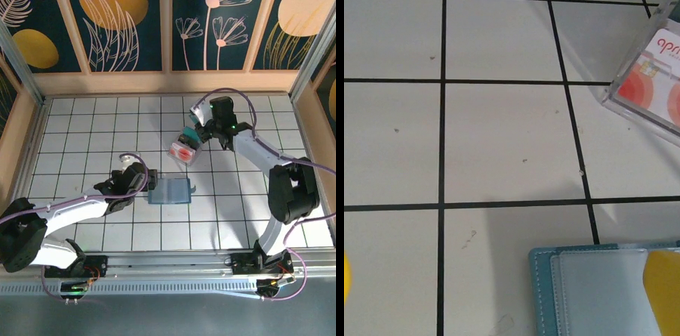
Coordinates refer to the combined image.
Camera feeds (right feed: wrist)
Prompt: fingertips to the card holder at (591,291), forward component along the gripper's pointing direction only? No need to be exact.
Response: About 0.06 metres.

